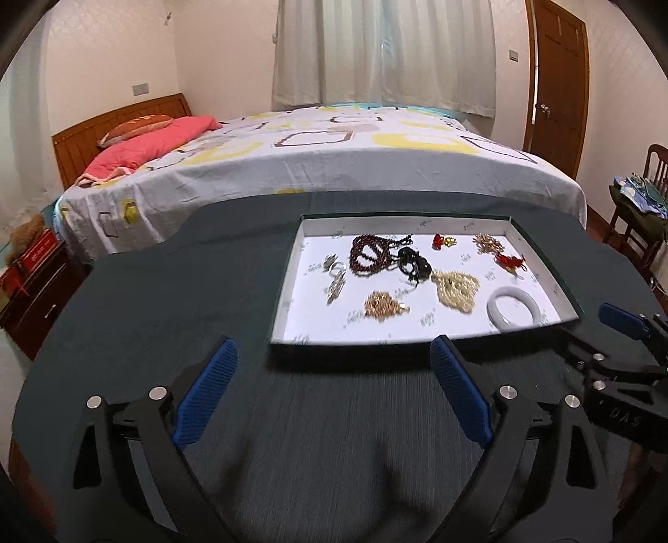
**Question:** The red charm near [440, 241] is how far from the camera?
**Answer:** Maybe 33.3 cm.

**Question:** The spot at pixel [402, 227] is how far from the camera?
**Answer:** Maybe 35.3 cm.

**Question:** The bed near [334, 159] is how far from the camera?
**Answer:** Maybe 52.6 cm.

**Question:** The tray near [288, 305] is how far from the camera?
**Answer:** Maybe 26.3 cm.

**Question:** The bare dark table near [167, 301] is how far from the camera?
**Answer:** Maybe 28.1 cm.

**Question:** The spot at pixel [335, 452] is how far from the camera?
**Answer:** Maybe 15.3 cm.

